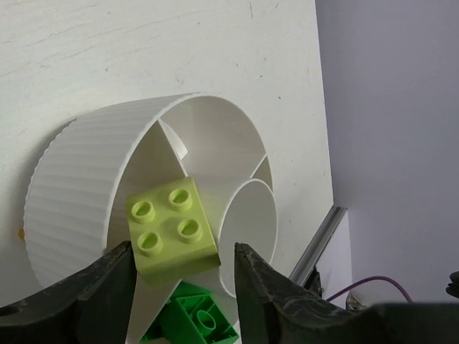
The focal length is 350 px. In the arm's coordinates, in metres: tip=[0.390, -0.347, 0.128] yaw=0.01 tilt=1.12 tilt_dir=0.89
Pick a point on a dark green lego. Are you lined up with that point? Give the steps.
Dark green lego: at (191, 325)
Spot straight below the gripper: (184, 250)
Gap right in the picture ≈ 0.018 m
Gap up in the picture ≈ -0.043 m
Picture right, in the arm's axes = (cos(yaw), sin(yaw)) = (cos(0.01), sin(0.01)) = (1.000, 0.010)
Picture up, in the arm's axes = (-sin(yaw), cos(yaw)) = (-0.010, 1.000)
Move = gap right × picture right + gap up × picture up = 0.018 × (1.000, 0.010) + (-0.043) × (-0.010, 1.000) = (0.018, -0.043) m
Target = tip + move = (0.390, -0.347) + (0.018, -0.043) = (0.408, -0.390) m
Distance to move = √(0.018² + (-0.043)²) = 0.047 m
Lined up (within 0.02 m)? 0.047 ≥ 0.02, so no
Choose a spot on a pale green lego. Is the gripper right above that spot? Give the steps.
Pale green lego: at (171, 229)
Spot straight below the gripper: (184, 250)
Gap right in the picture ≈ -0.011 m
Gap up in the picture ≈ 0.011 m
Picture right, in the arm's axes = (cos(yaw), sin(yaw)) = (cos(0.01), sin(0.01)) = (1.000, 0.010)
Picture up, in the arm's axes = (-sin(yaw), cos(yaw)) = (-0.010, 1.000)
Move = gap right × picture right + gap up × picture up = -0.011 × (1.000, 0.010) + 0.011 × (-0.010, 1.000) = (-0.011, 0.011) m
Target = tip + move = (0.390, -0.347) + (-0.011, 0.011) = (0.379, -0.336) m
Distance to move = √((-0.011)² + 0.011²) = 0.016 m
Lined up (within 0.02 m)? 0.016 < 0.02, so yes
